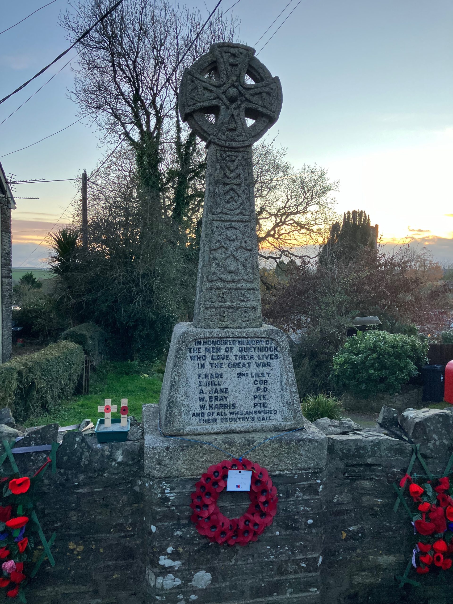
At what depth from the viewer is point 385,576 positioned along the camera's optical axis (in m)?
3.48

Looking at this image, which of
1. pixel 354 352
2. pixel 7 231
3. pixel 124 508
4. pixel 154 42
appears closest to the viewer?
pixel 124 508

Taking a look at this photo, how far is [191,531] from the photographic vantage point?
3154 millimetres

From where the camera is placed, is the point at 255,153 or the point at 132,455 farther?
the point at 255,153

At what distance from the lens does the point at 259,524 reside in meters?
3.15

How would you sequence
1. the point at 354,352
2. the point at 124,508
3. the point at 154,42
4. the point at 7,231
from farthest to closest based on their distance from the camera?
the point at 154,42, the point at 7,231, the point at 354,352, the point at 124,508

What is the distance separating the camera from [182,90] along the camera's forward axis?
143 inches

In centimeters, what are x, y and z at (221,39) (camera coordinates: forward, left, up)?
(1889, 20, 1126)

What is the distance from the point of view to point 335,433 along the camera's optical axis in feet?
12.7

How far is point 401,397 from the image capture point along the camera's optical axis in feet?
36.4

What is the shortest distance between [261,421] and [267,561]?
0.99 metres

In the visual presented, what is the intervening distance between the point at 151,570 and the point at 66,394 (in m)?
8.79

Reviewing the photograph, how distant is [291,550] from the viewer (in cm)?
328

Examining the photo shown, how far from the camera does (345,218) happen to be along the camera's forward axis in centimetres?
2225

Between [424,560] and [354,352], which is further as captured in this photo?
[354,352]

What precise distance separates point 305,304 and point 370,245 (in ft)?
23.8

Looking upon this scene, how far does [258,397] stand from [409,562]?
175 centimetres

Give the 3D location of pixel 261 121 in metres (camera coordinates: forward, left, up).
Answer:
(3.78, -0.30, 1.55)

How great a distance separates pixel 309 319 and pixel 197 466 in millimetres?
12381

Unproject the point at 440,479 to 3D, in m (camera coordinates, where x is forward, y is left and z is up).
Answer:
(3.43, -1.67, -1.39)

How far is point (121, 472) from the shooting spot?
327 centimetres

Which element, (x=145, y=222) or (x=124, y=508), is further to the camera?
(x=145, y=222)

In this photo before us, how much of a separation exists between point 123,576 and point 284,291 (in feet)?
44.0
